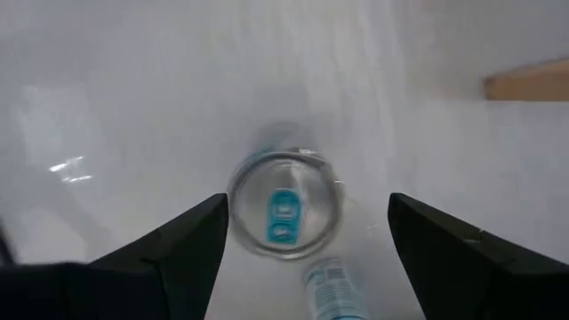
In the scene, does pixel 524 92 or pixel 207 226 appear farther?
pixel 524 92

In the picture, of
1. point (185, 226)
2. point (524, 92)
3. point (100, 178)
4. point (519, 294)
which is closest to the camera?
point (519, 294)

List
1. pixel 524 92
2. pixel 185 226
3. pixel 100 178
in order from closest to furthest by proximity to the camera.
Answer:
pixel 185 226, pixel 524 92, pixel 100 178

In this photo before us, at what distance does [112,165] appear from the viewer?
257 mm

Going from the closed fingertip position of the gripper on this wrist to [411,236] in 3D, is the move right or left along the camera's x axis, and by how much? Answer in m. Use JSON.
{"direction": "right", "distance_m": 0.030}

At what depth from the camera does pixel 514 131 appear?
24.9 cm

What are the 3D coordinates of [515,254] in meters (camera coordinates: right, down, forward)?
(0.049, 0.020, 0.060)

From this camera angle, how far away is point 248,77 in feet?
0.789

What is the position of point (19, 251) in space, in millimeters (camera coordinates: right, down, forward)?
(-254, 88, 274)

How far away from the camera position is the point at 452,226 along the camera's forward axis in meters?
0.075

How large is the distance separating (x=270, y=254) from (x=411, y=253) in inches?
7.90

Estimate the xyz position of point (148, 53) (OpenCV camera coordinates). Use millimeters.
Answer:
(-111, -87, 237)

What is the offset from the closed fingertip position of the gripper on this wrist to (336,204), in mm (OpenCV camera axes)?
(38, 23, 155)

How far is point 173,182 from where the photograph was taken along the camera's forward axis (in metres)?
0.260

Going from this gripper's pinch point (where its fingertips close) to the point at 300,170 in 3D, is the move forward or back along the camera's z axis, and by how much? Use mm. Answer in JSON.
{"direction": "forward", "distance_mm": 148}

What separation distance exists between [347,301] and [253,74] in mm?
216

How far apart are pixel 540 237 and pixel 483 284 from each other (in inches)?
11.47

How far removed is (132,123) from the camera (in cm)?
24.9

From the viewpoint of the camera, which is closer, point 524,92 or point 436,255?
point 436,255

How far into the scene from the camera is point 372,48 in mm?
235

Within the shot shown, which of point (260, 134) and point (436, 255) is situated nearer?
point (436, 255)

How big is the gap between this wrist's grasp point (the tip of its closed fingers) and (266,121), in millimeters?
150

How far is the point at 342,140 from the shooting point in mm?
251

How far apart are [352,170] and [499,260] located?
19.9cm

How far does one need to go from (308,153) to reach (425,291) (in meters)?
0.176

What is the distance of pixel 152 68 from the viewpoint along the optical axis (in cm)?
23.9

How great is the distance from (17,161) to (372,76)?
0.321m
